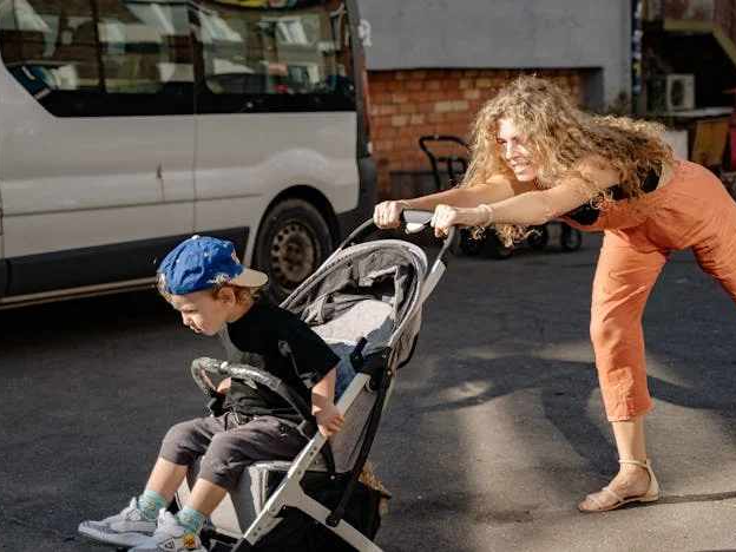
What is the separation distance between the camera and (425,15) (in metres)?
16.2

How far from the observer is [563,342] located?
315 inches

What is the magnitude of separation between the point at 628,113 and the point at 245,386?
15270 millimetres

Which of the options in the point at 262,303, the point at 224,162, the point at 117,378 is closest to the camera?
the point at 262,303

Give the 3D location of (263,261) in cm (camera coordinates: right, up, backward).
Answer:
(-71, 10, -930)

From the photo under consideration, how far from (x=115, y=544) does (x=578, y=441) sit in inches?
99.2

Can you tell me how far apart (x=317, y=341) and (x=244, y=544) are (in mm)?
627

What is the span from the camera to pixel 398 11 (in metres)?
15.9

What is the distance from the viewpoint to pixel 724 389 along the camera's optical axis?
6.71 meters

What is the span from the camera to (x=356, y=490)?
13.8 ft

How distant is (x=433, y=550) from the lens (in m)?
4.61

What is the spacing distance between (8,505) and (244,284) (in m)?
1.73

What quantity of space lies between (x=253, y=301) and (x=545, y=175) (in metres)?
1.08

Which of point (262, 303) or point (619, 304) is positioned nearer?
point (262, 303)

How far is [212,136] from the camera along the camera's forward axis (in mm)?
8910

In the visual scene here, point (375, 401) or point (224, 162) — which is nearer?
point (375, 401)

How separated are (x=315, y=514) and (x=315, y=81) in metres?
6.02

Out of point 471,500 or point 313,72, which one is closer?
point 471,500

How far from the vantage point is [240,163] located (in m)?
9.10

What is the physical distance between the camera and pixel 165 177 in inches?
342

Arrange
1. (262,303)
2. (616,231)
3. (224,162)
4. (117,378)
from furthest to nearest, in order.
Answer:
1. (224,162)
2. (117,378)
3. (616,231)
4. (262,303)

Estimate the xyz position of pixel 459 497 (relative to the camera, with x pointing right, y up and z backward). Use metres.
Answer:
(0.35, -0.84, -5.17)

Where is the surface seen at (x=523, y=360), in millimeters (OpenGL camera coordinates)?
(860, -468, -7536)
